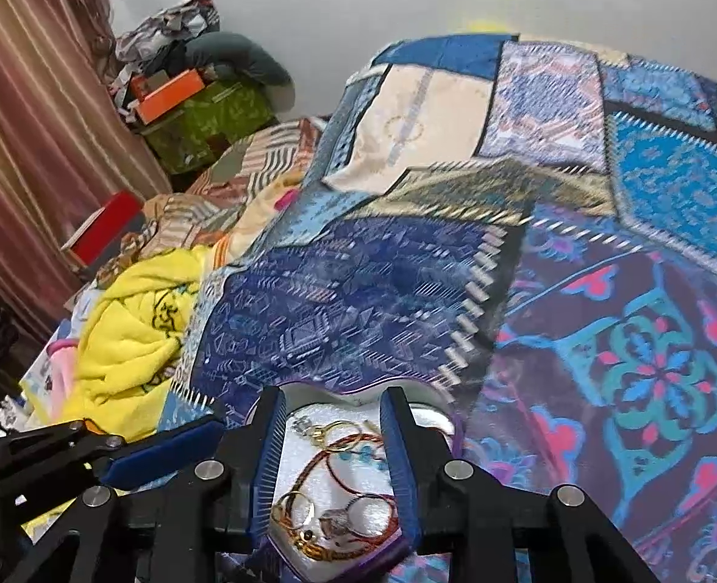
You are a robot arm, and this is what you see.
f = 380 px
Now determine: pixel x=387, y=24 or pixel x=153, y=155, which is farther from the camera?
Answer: Pixel x=153, y=155.
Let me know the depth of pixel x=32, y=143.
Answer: 1107 millimetres.
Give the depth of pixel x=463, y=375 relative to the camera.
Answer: 187 millimetres.
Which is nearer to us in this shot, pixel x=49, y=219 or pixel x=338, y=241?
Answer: Pixel x=338, y=241.
